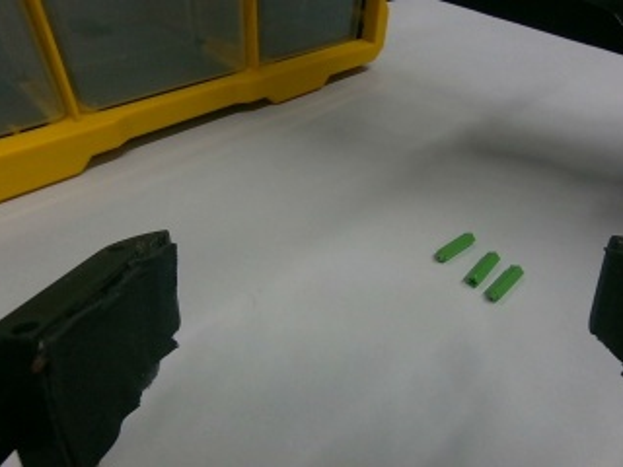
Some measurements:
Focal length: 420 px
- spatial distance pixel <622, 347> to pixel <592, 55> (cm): 51.8
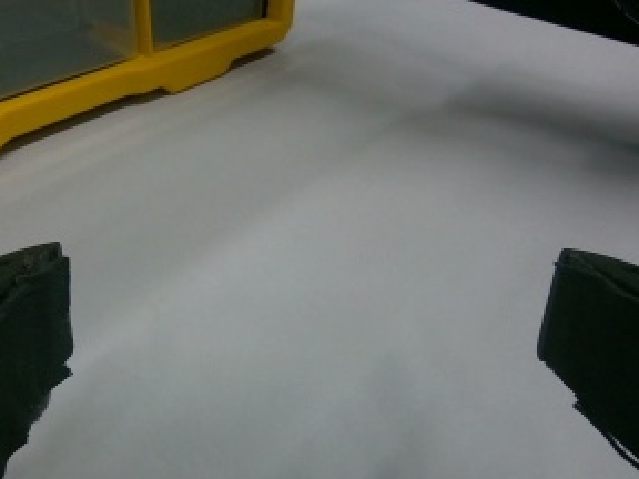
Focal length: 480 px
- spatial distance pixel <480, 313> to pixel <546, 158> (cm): 15.7
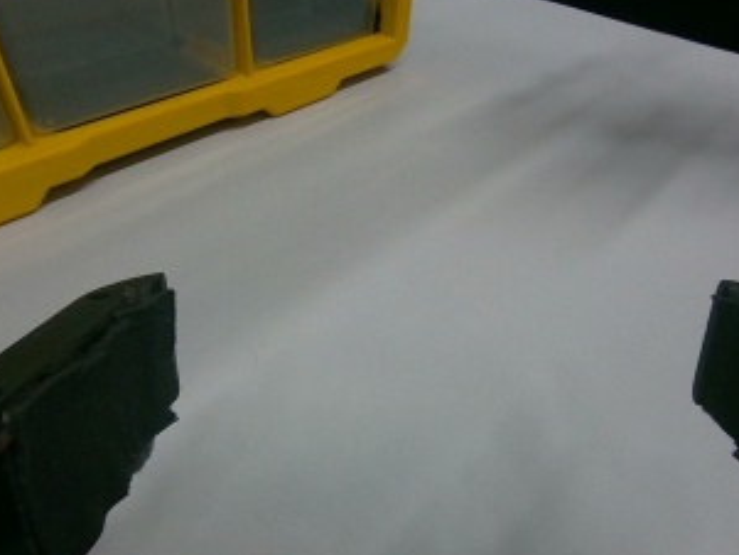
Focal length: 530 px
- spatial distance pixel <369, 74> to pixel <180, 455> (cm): 30.3
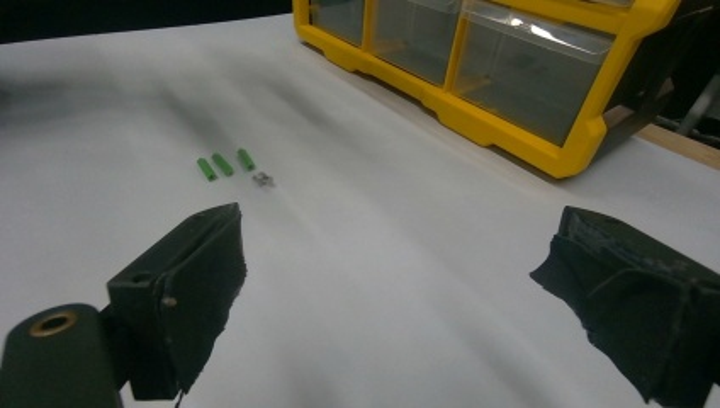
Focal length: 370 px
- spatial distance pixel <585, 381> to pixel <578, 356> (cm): 1.3
